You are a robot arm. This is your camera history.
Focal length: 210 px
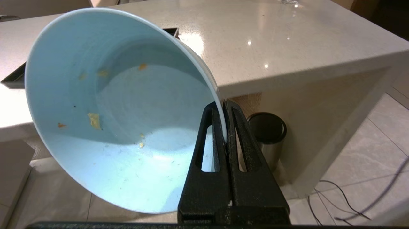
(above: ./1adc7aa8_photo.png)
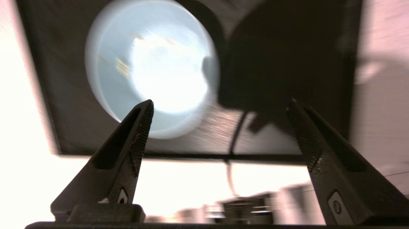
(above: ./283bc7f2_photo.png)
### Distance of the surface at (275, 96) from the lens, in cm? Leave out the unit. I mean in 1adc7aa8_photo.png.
113.1

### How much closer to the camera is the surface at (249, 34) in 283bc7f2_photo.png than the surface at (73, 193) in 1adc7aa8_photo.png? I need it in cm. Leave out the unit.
97.9

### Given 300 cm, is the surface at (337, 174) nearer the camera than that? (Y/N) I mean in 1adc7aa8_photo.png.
Y

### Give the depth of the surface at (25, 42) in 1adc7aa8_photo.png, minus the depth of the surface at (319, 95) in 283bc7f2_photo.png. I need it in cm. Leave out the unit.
41.0

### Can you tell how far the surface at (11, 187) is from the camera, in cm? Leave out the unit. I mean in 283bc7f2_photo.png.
33.7

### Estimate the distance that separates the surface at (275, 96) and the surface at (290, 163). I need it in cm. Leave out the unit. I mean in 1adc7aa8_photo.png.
37.2

